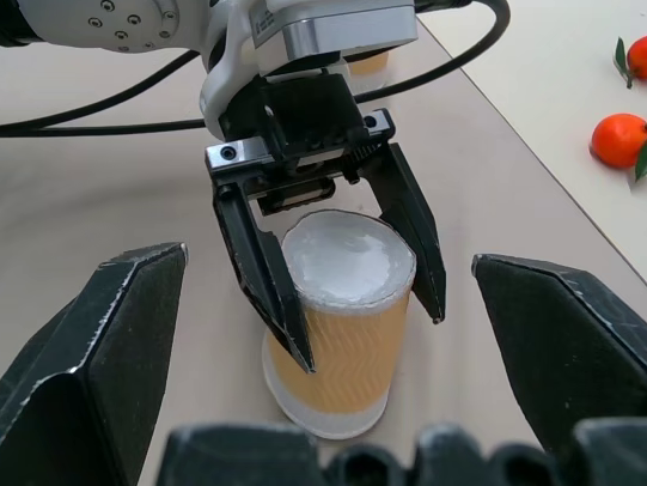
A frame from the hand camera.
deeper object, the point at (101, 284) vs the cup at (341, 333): cup at (341, 333)
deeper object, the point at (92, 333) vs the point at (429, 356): point at (429, 356)
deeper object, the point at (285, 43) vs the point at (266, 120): point at (266, 120)
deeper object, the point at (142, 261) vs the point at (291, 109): point at (291, 109)
